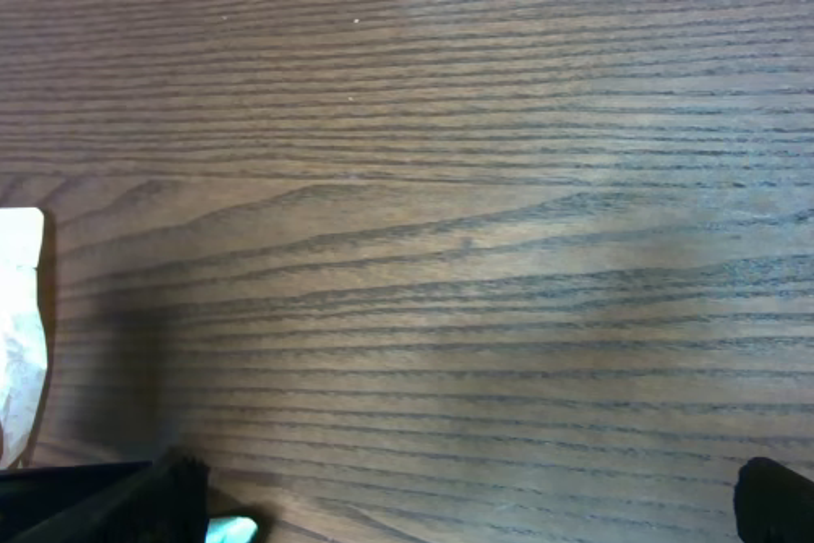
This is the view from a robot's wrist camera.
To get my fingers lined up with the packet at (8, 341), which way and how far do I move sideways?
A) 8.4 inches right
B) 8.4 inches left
B)
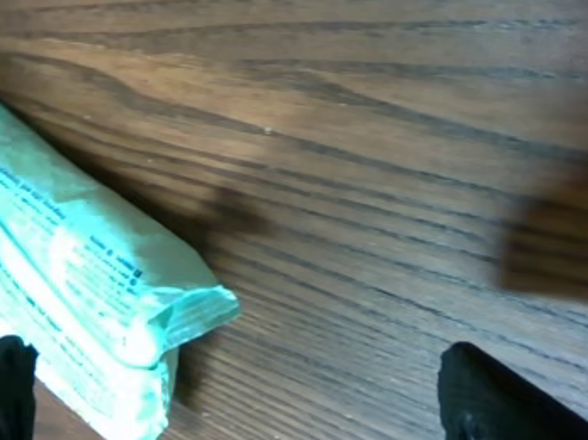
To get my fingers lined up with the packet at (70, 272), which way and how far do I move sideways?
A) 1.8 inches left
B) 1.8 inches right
A)
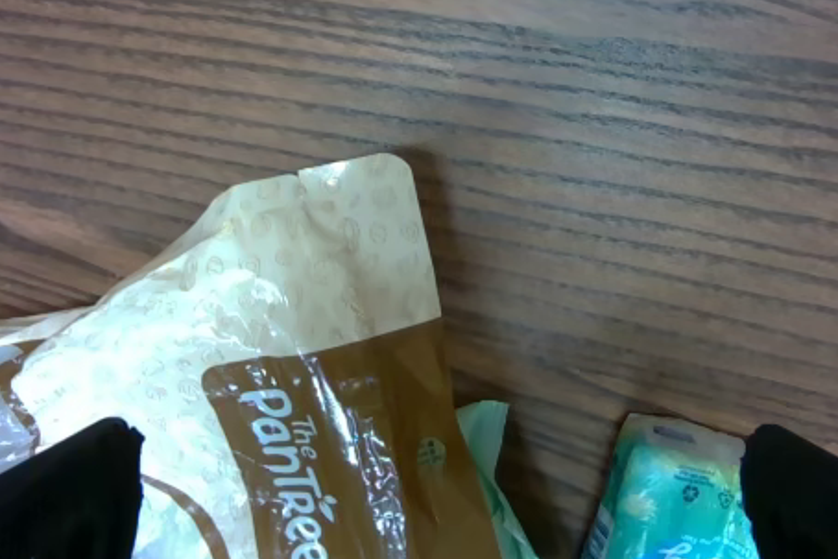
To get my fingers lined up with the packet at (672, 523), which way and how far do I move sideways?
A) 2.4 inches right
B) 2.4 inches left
A)
